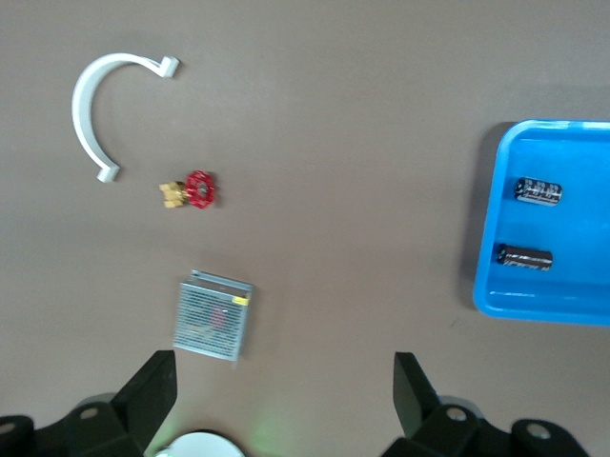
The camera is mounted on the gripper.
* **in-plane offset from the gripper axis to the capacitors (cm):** 29.6 right and 0.2 up
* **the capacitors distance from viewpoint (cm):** 48.4
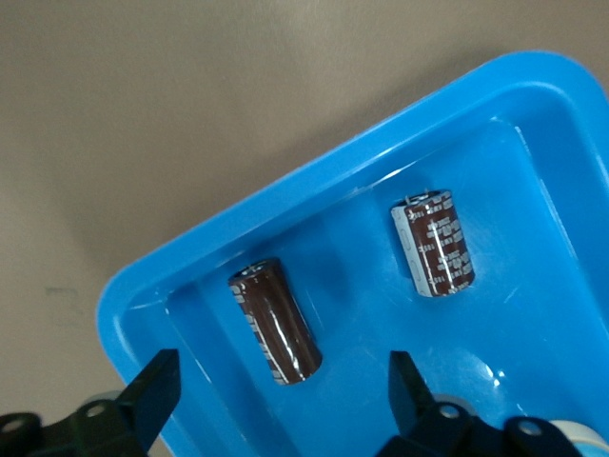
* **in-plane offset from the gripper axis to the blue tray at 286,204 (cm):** 0.1 right and 7.4 up
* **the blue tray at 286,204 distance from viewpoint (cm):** 16.9
